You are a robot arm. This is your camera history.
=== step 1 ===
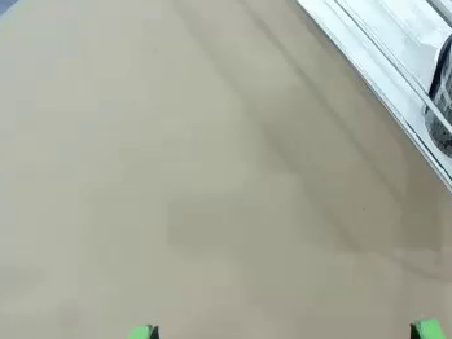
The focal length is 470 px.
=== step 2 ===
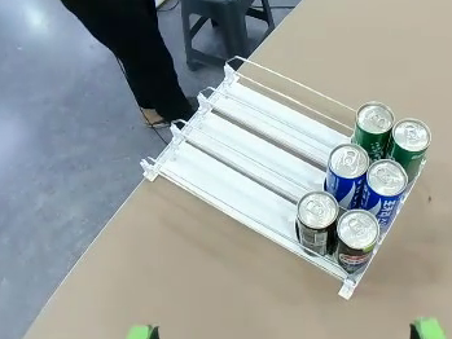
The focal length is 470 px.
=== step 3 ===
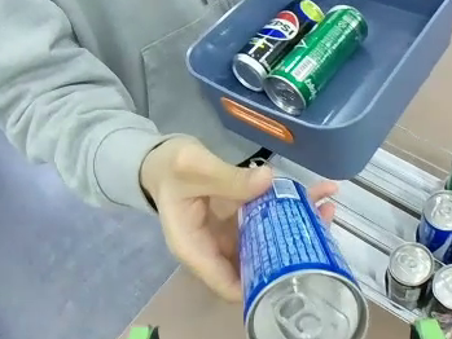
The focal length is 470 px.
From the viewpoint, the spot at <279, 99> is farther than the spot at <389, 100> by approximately 2.7 inches.
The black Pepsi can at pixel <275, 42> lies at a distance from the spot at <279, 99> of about 2.6 inches.
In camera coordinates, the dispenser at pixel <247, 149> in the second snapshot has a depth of 29.7 inches.
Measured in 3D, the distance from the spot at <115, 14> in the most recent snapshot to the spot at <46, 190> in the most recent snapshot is 68.4 inches.
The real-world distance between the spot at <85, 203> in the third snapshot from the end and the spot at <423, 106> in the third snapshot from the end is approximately 8.6 inches.
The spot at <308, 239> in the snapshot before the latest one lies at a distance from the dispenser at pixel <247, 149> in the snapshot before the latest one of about 8.5 inches.
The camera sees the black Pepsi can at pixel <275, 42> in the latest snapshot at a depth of 18.8 inches.
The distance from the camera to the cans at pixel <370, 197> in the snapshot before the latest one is 22.1 inches.
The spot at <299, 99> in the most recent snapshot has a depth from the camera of 17.5 inches.
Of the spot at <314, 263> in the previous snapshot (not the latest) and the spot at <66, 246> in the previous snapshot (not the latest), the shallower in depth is the spot at <314, 263> in the previous snapshot (not the latest).
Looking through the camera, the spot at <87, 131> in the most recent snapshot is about 16.8 inches away.
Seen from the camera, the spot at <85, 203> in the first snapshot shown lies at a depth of 11.7 inches.
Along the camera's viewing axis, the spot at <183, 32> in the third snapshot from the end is 12.1 inches out.
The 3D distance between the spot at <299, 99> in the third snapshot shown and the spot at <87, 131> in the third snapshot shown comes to 8.1 inches.
